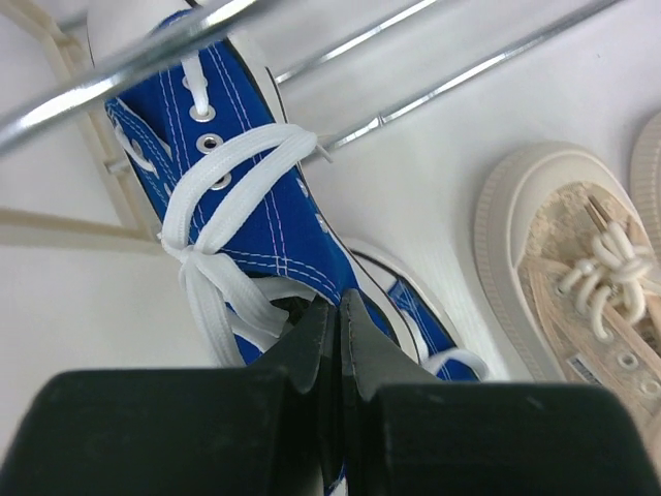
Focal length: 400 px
### Work out how far the surface at (137, 225) is from the camera's viewpoint. I need it in inches. Just the number.
12.2

### Camera distance of the surface at (412, 250), in inches? Just the number.
11.7

### What's the depth to the surface at (483, 176), in inches? Just the number.
11.6

### please estimate depth for the surface at (384, 92)
I need it in inches. Just the number.
11.9

### In this photo, does the surface at (58, 253) lie less than 8 inches from the point the shot was taken from? (Y/N)
N

### Say the depth of the surface at (98, 254). I need it in inches. Just the number.
12.4

### I'd like the distance from the camera to the surface at (308, 471). I need it in inches. Just the number.
2.5

